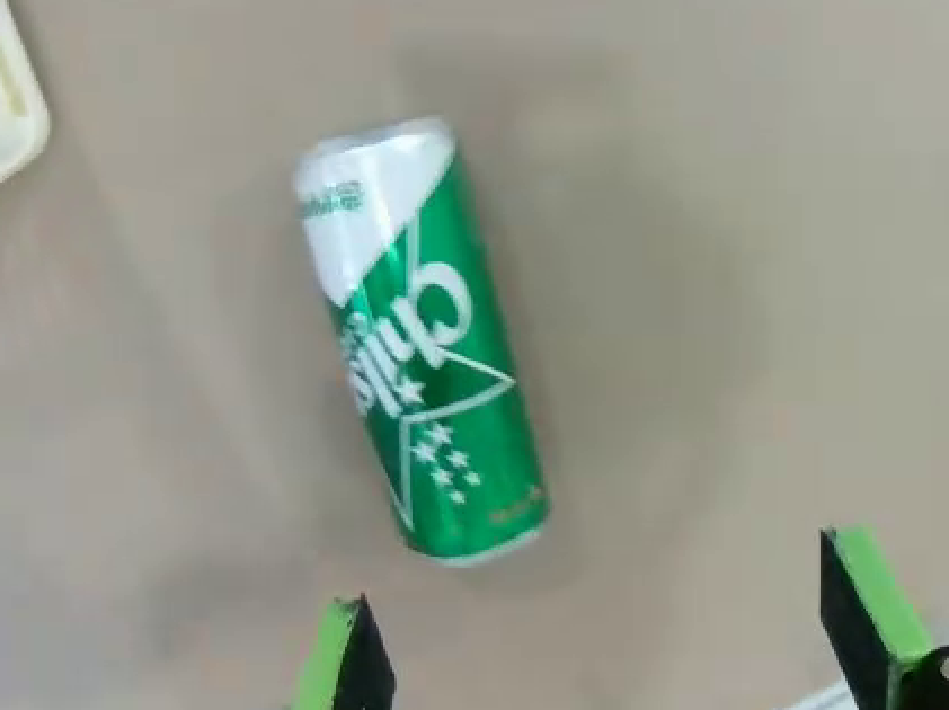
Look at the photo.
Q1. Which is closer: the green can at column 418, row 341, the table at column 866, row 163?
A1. green can

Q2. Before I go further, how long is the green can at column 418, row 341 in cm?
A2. 13.3

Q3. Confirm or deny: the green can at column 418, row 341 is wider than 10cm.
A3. no

